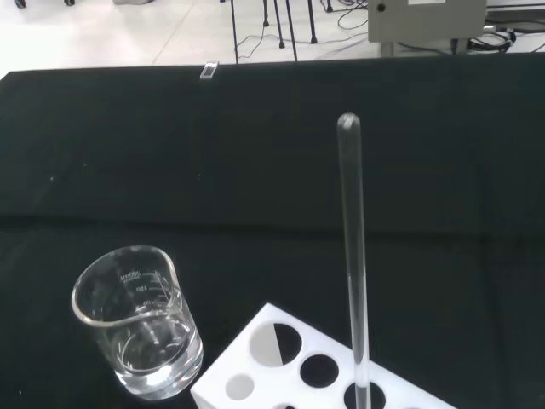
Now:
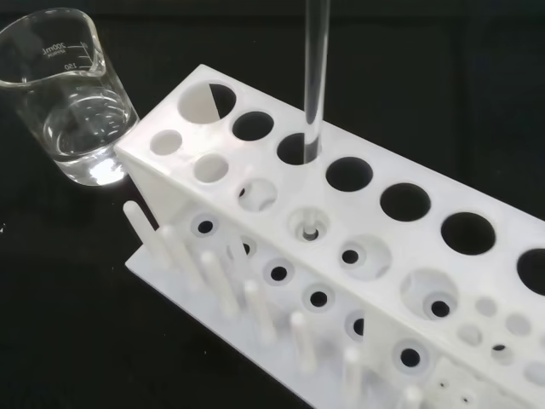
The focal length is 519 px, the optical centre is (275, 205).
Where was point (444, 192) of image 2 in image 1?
out of view
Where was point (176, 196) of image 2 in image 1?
out of view
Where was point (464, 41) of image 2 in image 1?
[490, 258]
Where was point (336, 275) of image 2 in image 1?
out of view
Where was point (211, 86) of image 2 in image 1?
[275, 325]
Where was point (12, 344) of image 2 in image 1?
out of view
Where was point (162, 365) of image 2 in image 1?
out of view
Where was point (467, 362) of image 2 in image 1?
out of view
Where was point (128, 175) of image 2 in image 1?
[184, 389]
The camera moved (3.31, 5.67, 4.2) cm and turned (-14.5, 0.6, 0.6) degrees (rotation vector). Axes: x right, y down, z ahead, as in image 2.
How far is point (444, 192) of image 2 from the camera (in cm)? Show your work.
Same point in image 1: out of view, so can't triangulate
Depth ≈ 22.5 cm
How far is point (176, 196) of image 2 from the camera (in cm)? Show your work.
Same point in image 1: out of view, so can't triangulate
Depth ≈ 31.1 cm
